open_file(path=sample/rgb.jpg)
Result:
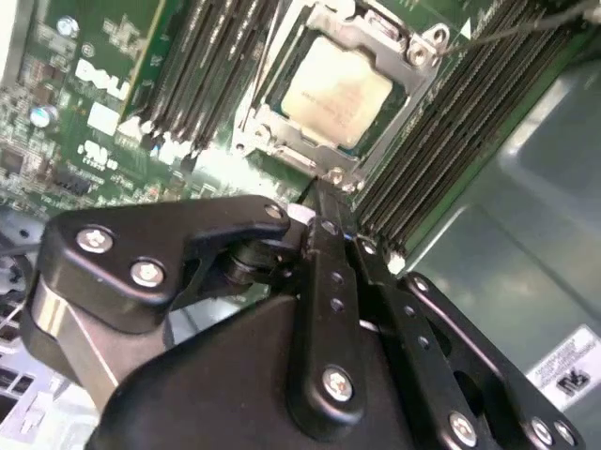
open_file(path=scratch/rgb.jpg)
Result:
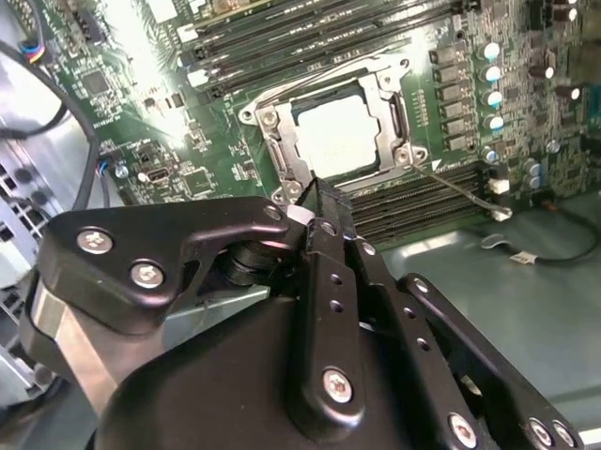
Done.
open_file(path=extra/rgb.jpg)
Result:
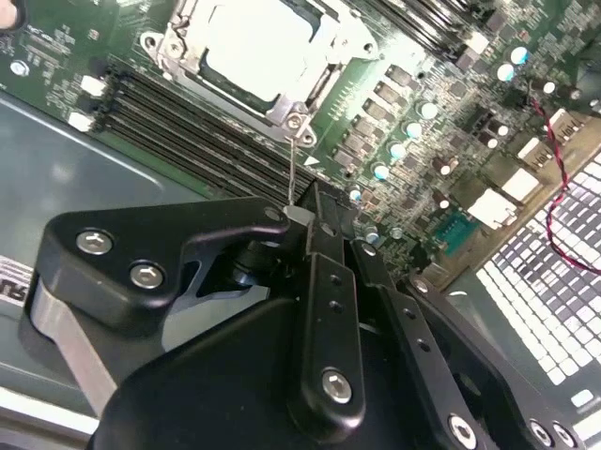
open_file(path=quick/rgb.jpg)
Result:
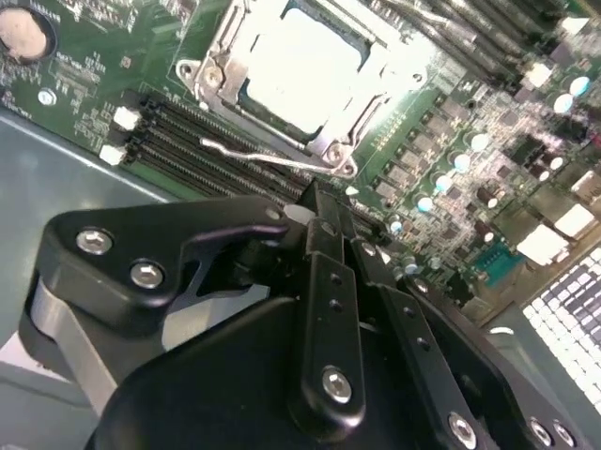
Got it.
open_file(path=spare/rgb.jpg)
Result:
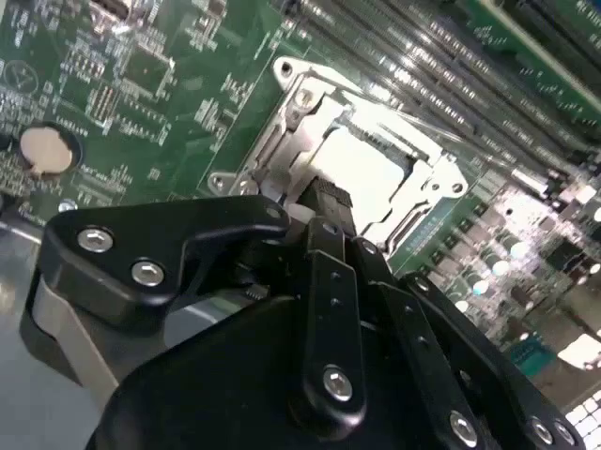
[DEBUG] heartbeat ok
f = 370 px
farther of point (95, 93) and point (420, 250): point (420, 250)
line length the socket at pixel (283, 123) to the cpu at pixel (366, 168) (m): 0.04
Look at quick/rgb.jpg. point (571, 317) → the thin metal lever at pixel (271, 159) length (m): 0.17
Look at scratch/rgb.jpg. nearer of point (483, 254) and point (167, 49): point (167, 49)
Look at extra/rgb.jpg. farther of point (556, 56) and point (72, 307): point (556, 56)
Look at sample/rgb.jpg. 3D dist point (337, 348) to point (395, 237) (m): 0.16
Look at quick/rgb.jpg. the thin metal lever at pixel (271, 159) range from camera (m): 0.20
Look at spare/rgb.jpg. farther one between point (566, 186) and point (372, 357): point (566, 186)
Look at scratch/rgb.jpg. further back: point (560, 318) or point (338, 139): point (338, 139)
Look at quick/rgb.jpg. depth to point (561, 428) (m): 0.08
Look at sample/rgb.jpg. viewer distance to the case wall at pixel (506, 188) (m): 0.19
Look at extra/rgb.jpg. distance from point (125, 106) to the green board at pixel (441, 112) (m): 0.17
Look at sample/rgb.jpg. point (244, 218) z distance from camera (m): 0.11
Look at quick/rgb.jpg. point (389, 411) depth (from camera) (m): 0.07
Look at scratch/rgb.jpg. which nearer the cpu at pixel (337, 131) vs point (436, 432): point (436, 432)
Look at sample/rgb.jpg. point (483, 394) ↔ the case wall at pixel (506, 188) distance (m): 0.12
